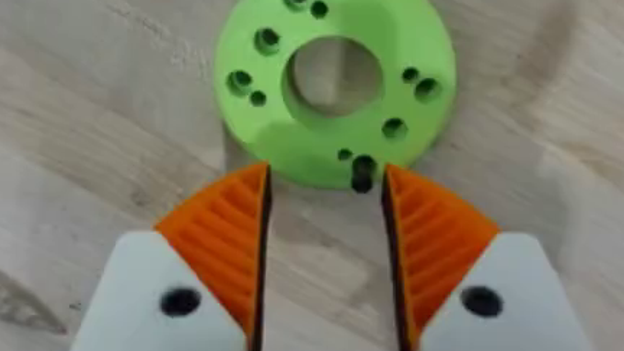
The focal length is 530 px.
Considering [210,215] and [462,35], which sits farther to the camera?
[462,35]

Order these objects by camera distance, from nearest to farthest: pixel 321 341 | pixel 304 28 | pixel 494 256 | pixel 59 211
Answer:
pixel 494 256
pixel 304 28
pixel 59 211
pixel 321 341

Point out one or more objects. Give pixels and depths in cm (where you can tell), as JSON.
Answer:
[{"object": "small dark screw", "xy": [361, 176], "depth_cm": 20.2}, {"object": "lime-green ring", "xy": [334, 67]}]

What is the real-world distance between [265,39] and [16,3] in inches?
4.01

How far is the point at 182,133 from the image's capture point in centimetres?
22.8

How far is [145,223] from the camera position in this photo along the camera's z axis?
0.252m

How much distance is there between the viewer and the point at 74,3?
205 millimetres

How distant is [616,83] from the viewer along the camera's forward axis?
200 millimetres

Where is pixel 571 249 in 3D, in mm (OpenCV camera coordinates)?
(117, 33, 238)

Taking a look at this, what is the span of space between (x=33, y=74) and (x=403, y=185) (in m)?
0.161

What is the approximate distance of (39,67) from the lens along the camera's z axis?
21.9cm

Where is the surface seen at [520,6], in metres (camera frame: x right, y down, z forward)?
(0.076, -0.062, 0.191)

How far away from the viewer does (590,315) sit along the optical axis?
0.836 feet

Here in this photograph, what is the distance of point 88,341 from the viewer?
0.110 m

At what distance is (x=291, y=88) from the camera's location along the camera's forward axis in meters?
0.205

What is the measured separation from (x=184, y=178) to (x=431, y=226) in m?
0.129

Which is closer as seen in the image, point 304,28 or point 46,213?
point 304,28

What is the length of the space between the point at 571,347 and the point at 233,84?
0.140 meters
